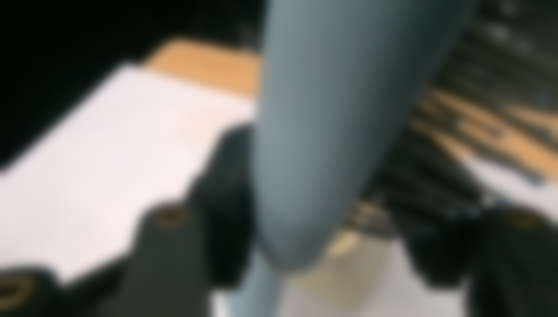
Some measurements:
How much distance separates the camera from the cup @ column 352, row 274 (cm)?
24.5
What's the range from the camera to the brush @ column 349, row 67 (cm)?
4.8
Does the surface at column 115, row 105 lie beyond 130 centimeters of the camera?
Nope
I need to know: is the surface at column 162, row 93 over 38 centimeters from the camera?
Yep
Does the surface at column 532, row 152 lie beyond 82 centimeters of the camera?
Nope
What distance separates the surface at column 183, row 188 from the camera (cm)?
42.1
